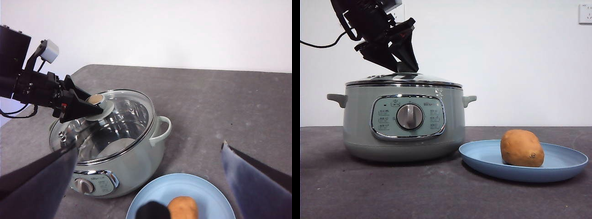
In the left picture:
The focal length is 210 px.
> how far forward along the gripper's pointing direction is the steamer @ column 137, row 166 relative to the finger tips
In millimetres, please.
224 mm
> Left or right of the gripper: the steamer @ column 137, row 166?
left
